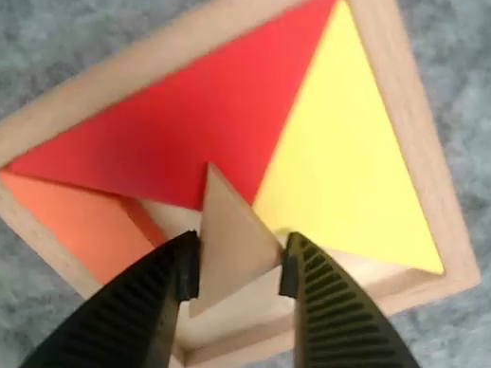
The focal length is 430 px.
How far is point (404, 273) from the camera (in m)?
0.18
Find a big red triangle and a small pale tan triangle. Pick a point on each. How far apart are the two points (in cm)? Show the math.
Big red triangle: at (198, 112), depth ≈ 12.5 cm
Small pale tan triangle: at (227, 230), depth ≈ 12.8 cm
Gap across the image ≈ 3.6 cm
Depth gap = 12.8 - 12.5 = 0.3 cm
Distance = sqrt(gap across the image^2 + depth gap^2) = sqrt(3.6^2 + 0.3^2) = 3.6 cm
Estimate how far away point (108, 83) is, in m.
0.12
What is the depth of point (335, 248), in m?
0.17
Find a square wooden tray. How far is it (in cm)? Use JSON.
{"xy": [401, 93], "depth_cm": 12.9}
